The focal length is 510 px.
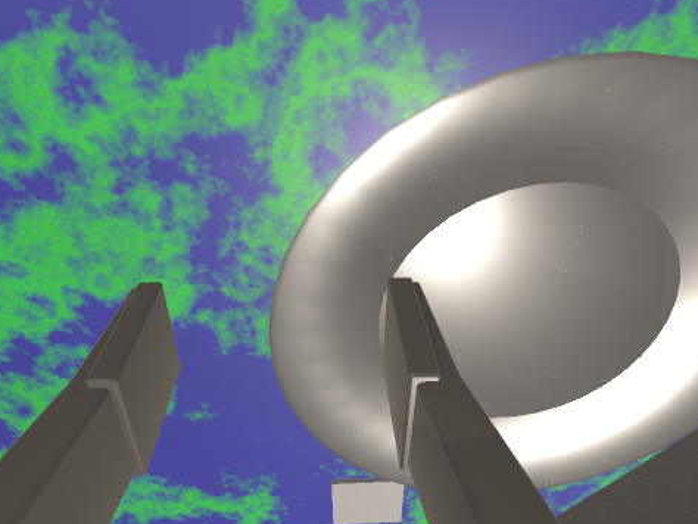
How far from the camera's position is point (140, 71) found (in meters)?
0.187

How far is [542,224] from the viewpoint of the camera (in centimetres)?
23.1

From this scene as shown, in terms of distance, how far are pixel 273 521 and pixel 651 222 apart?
11.71 inches

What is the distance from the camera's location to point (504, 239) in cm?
23.3

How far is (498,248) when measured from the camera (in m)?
0.236

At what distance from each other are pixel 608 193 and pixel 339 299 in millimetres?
125

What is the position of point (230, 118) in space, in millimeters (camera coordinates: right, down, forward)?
(-47, -57, 199)

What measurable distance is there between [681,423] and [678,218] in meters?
0.130

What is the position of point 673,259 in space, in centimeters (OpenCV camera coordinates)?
(15.1, -0.1, 24.6)

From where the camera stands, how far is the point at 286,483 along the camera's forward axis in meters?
0.327

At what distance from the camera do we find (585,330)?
0.267 meters

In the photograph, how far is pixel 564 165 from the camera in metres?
0.213

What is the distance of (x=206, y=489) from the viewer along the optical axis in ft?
1.069
